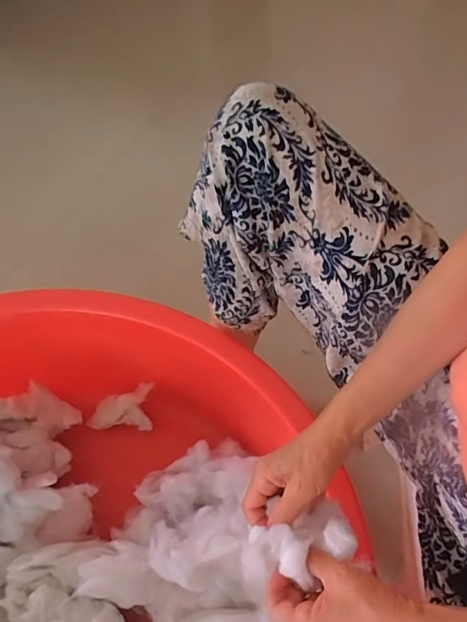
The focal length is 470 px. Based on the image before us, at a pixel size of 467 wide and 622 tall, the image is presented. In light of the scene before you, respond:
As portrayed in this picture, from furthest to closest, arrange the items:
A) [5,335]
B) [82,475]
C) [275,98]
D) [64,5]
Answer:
[64,5]
[82,475]
[5,335]
[275,98]

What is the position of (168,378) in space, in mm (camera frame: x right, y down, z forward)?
(-91, 103, 670)

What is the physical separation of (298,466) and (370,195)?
0.248m

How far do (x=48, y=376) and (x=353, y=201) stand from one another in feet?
1.579

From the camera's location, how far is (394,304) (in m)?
0.432

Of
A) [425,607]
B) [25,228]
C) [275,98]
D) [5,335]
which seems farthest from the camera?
[25,228]

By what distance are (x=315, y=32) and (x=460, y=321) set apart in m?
1.320

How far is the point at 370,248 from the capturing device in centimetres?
43.2

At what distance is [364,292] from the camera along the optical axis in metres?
0.437

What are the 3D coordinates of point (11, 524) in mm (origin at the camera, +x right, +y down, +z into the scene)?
(-253, 247, 518)

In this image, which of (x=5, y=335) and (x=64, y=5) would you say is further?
(x=64, y=5)

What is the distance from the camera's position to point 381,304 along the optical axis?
43.6cm

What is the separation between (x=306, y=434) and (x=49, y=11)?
1020mm

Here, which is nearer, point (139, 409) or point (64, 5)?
point (139, 409)

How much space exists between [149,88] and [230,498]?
46.16 inches

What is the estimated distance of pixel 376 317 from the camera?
1.447 ft

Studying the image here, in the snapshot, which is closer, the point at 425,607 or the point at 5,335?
the point at 425,607

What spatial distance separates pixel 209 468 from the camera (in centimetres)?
59.9

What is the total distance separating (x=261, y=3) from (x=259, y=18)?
30mm

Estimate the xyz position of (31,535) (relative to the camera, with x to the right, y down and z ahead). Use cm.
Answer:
(-23.5, 26.6, 52.6)

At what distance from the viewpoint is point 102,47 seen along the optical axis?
1.215 metres

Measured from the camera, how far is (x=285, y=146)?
17.12 inches

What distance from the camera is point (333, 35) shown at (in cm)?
148.2
